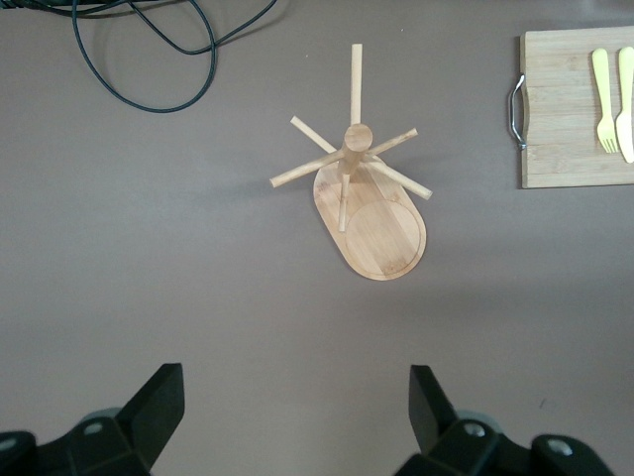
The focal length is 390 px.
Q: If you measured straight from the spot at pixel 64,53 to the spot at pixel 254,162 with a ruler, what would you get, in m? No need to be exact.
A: 0.35 m
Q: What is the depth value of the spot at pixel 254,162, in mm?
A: 617 mm
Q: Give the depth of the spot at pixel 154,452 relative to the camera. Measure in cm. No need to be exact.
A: 12 cm
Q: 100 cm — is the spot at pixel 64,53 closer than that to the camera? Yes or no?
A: yes
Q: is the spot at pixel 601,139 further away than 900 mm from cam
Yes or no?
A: no
